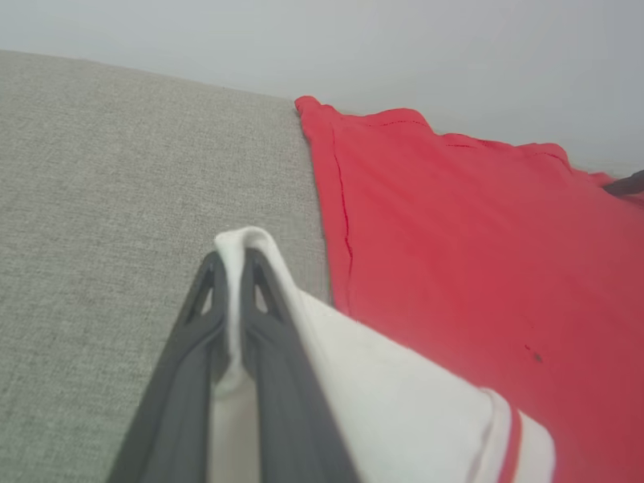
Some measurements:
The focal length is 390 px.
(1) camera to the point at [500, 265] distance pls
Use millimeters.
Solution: Approximately 232 millimeters.
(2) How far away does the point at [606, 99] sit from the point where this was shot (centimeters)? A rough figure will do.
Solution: The depth is 55 centimeters.
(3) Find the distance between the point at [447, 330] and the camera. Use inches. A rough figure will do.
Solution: That's 7 inches.
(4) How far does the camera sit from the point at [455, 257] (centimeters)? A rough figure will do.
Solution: Estimated at 22 centimeters.
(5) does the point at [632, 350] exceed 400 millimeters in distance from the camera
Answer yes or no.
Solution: no
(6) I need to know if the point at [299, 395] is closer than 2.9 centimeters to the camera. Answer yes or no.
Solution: no
